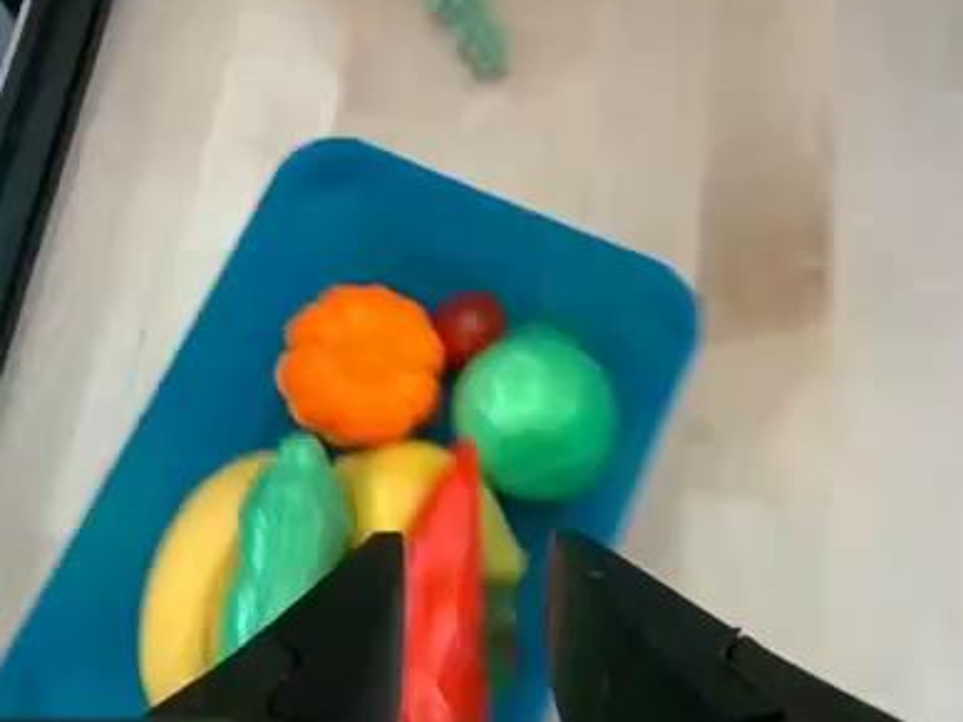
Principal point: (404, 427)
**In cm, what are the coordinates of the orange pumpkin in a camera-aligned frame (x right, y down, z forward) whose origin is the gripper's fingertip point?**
(-2.3, -3.8, 12.7)

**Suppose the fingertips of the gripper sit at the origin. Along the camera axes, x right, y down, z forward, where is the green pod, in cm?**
(-4.3, 0.8, 10.1)

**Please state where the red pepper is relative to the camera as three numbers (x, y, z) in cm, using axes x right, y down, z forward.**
(1.0, 4.7, 19.0)

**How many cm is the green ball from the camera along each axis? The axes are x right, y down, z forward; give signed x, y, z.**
(3.7, -0.4, 22.4)

